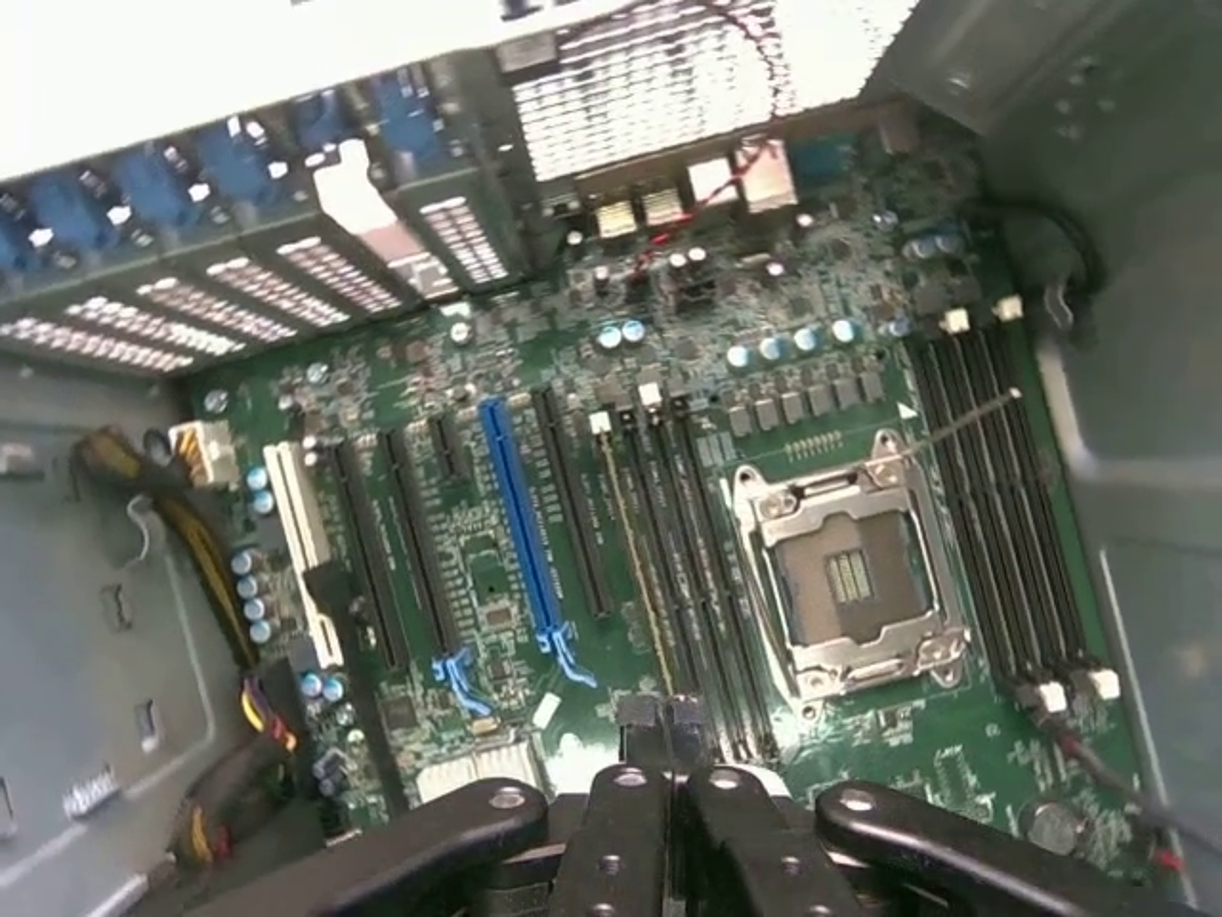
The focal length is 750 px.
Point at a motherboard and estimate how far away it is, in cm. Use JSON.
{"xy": [732, 467], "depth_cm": 29.3}
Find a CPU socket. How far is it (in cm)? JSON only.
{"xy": [854, 593], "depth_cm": 28.9}
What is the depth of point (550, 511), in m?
0.29
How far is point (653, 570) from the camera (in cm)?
29.2
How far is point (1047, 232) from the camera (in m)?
0.27
